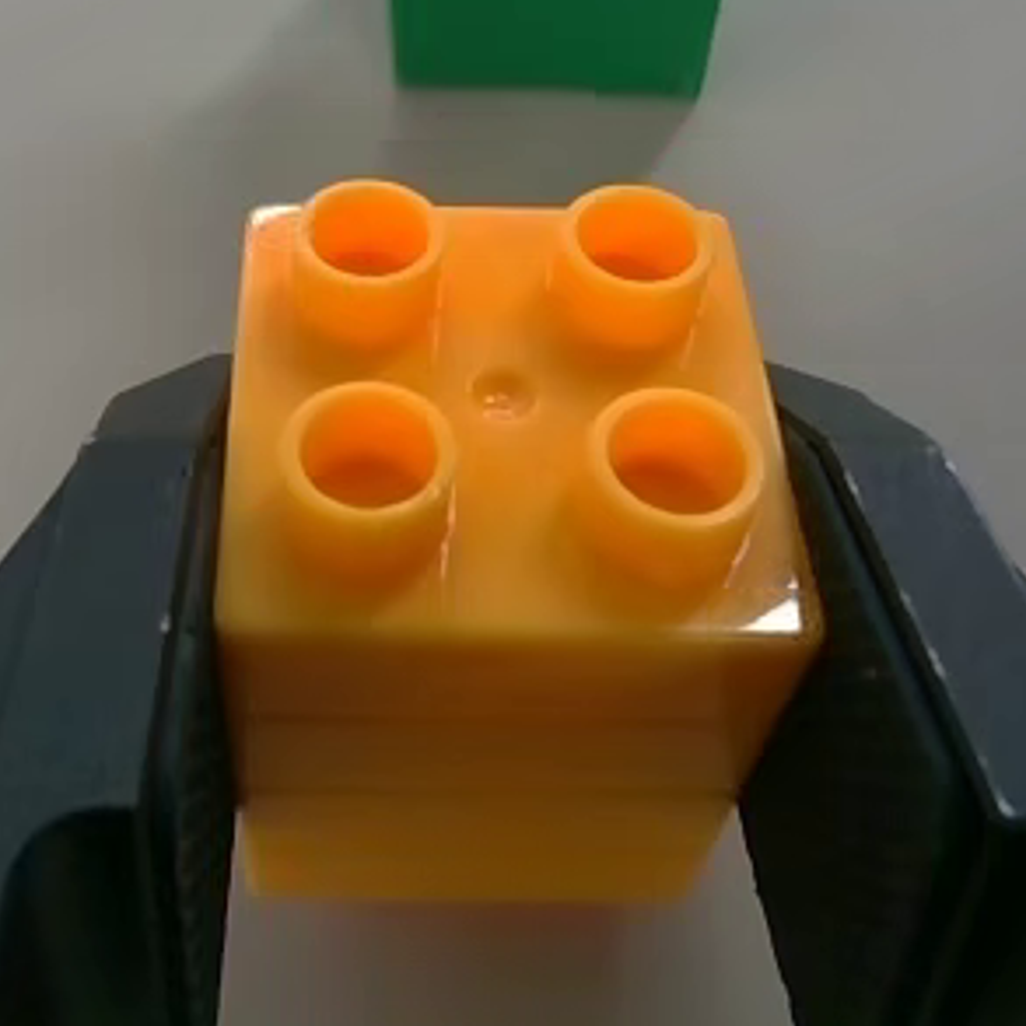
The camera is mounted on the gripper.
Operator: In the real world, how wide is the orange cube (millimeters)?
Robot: 31 millimetres
